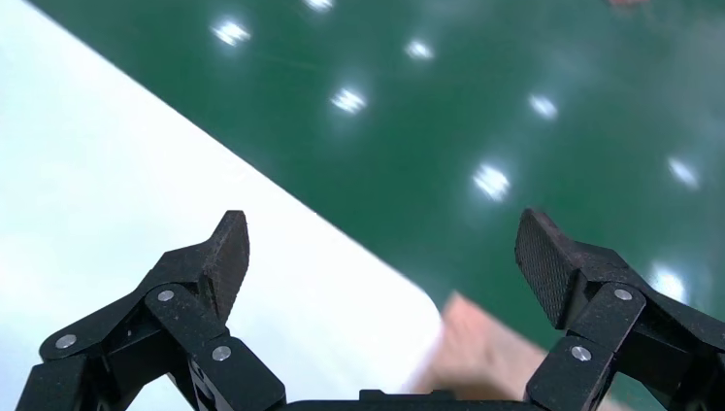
Checking: how far is point (4, 136) from my camera right now? Reply in plain English. The camera sees point (4, 136) at a depth of 576 millimetres.
How far is point (38, 157) away from point (295, 289)? Reply in plain English. Measured in 3D, the distance from point (38, 157) to point (295, 289) is 398 millimetres.
Could you estimate how far point (470, 136) is from the camera? Reply in plain English. Point (470, 136) is at a depth of 695 millimetres.
Camera-to-point (38, 157) range? Reply in plain English. Point (38, 157) is at a depth of 565 millimetres.
